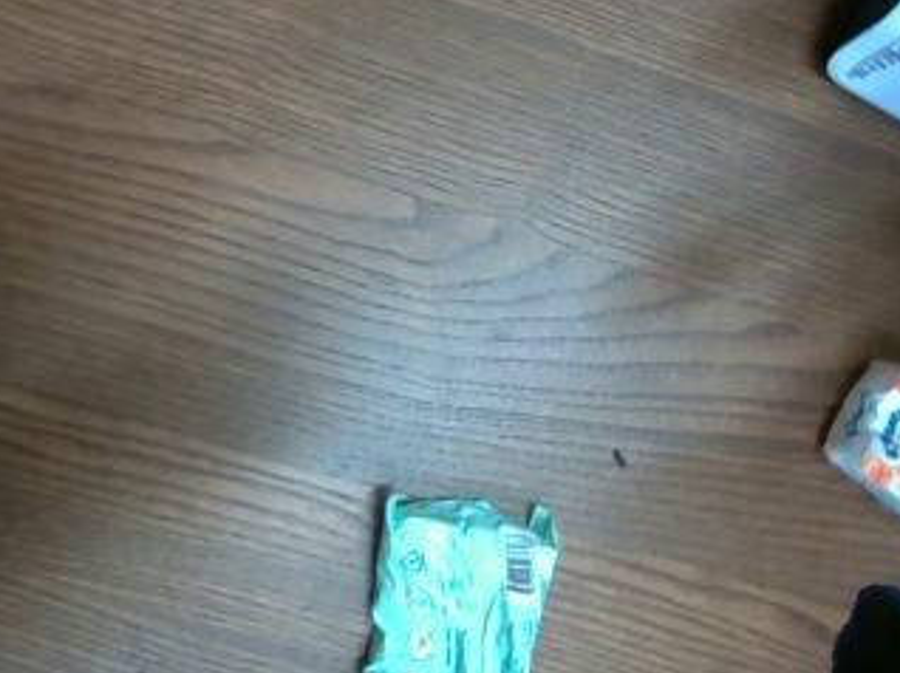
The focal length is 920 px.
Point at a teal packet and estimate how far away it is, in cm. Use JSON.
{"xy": [462, 558], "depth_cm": 37.1}
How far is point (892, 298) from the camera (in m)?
0.431
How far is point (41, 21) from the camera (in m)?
0.376
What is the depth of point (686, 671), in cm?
40.9
